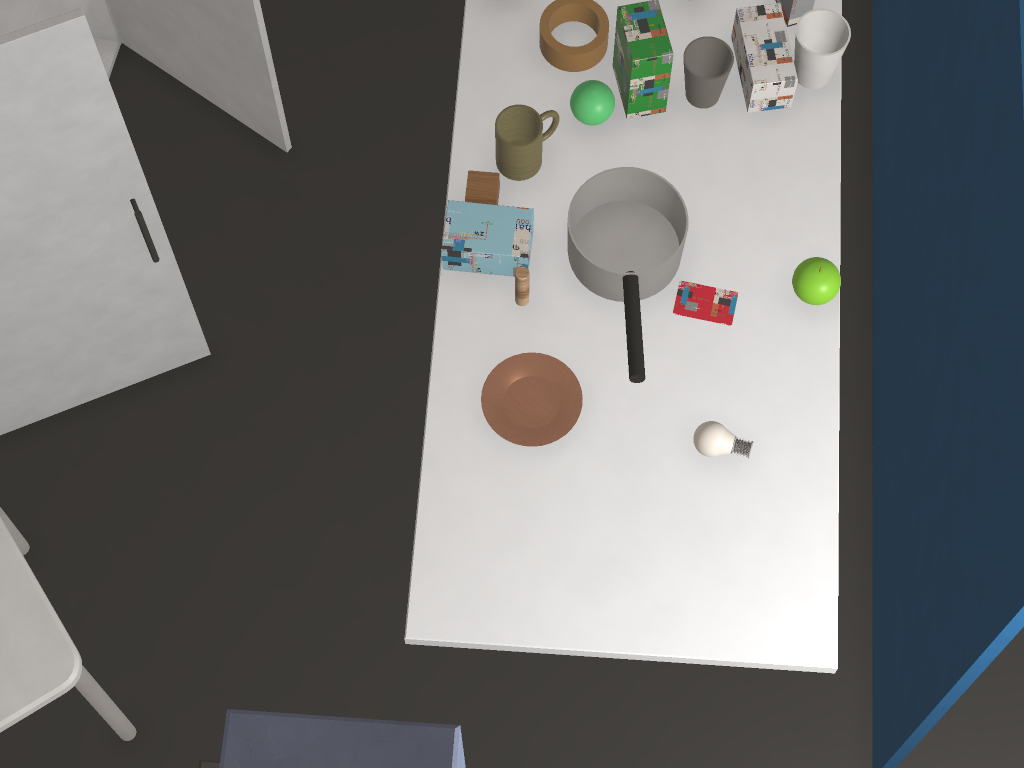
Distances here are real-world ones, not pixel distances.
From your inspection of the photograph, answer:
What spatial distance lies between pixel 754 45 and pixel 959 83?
0.987 feet

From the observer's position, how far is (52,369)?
10.577 ft

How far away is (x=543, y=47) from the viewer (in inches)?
113.44

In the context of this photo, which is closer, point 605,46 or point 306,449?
point 605,46

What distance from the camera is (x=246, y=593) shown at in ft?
10.66

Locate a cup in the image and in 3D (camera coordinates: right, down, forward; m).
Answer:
[706, 70], at (0.291, -0.468, 2.864)

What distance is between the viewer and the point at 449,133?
11.789 feet

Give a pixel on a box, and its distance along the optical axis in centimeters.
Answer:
(642, 58), 271.5 centimeters

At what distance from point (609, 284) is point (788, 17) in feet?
1.78

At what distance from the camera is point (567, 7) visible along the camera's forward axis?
289.1 centimetres

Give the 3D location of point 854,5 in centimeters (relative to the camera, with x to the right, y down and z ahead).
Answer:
(66.1, -73.0, 369.9)

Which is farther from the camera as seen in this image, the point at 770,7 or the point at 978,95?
the point at 770,7

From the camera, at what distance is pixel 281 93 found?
3.63 m

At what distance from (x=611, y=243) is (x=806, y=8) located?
1.586ft

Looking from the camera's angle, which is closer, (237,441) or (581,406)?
(581,406)

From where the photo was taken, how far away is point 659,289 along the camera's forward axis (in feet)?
9.00

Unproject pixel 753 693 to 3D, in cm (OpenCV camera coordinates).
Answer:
(40.1, 51.4, 318.1)

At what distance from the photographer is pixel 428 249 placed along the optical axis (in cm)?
350.0

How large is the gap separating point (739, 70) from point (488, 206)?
46.1 cm
